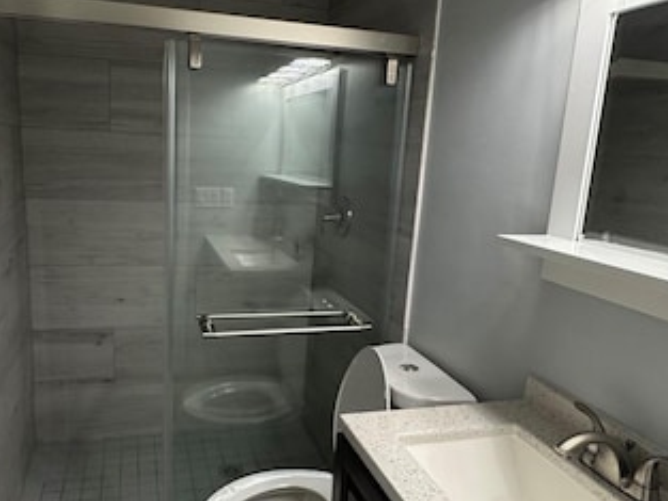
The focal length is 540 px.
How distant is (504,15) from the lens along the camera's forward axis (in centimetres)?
155

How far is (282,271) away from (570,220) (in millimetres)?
1200

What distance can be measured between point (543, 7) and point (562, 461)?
1085 millimetres

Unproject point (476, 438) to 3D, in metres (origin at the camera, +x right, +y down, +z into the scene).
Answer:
(0.32, 0.44, 1.27)

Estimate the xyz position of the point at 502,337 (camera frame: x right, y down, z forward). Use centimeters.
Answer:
(46, 25, 155)

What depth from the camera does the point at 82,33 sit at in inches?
88.4

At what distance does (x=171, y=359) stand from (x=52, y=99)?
4.25 ft

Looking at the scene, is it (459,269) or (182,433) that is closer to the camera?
(459,269)

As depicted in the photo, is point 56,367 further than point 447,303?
Yes

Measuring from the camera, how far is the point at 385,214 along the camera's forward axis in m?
2.11

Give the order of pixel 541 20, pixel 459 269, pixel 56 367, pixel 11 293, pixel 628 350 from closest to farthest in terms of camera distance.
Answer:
pixel 628 350 < pixel 541 20 < pixel 459 269 < pixel 11 293 < pixel 56 367

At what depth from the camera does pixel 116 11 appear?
5.16 ft

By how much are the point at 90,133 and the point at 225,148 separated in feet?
2.80

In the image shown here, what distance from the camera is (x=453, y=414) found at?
1.35 meters

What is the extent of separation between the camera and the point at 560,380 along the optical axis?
4.47 feet

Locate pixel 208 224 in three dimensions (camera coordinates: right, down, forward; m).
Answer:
(-0.49, -0.09, 1.98)

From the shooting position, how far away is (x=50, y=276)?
96.1 inches

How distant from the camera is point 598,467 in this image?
1.14 meters

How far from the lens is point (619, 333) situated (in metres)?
1.21

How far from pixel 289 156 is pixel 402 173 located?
0.44 meters

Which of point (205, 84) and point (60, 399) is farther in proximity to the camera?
point (60, 399)

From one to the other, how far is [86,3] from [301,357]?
1.58 meters

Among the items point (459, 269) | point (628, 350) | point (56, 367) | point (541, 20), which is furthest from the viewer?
point (56, 367)
